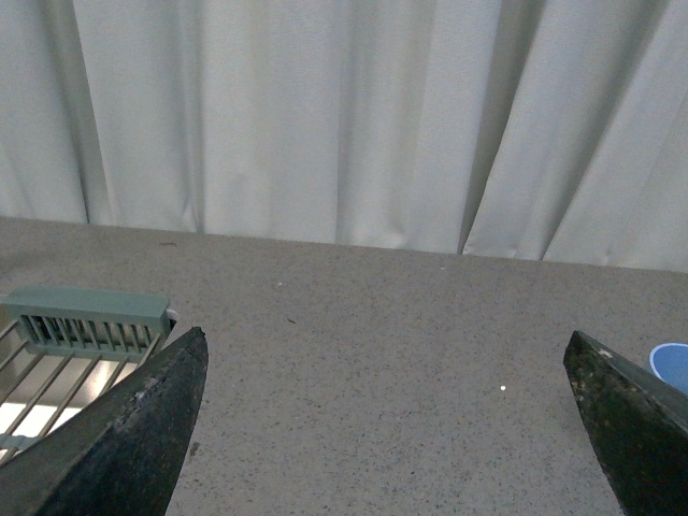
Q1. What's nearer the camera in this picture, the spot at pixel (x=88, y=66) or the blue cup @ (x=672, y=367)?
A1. Comparing how far the spot at pixel (x=88, y=66) and the blue cup @ (x=672, y=367) are from the camera, the nearer is the blue cup @ (x=672, y=367).

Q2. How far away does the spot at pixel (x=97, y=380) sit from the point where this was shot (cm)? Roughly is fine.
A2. The distance from the camera to the spot at pixel (x=97, y=380) is 48 centimetres.

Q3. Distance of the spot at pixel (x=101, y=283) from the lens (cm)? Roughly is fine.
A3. The distance between the lens and the spot at pixel (x=101, y=283) is 56 centimetres.

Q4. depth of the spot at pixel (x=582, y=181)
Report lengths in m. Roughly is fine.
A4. The range from the camera to the spot at pixel (x=582, y=181) is 0.58 metres.

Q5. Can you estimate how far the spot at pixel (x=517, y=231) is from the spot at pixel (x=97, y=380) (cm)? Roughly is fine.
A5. The segment joining the spot at pixel (x=97, y=380) and the spot at pixel (x=517, y=231) has a length of 59 centimetres.

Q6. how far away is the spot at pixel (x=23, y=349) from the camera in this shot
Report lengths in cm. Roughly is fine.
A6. The spot at pixel (x=23, y=349) lies at roughly 51 centimetres from the camera.

